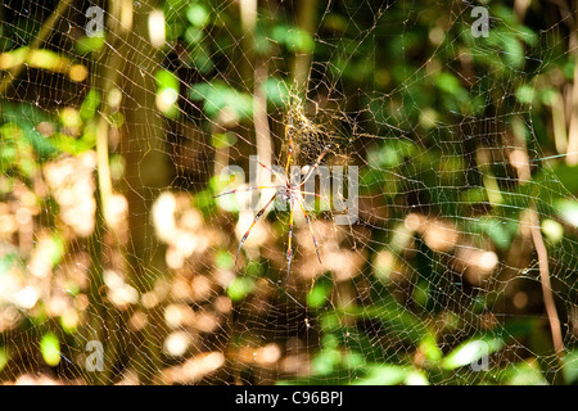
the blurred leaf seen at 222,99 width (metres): 0.06
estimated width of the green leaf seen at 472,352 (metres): 0.04
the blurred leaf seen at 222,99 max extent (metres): 0.11
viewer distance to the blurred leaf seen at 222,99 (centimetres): 87
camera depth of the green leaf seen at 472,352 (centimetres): 86
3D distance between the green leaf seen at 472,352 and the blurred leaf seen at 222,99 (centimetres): 60
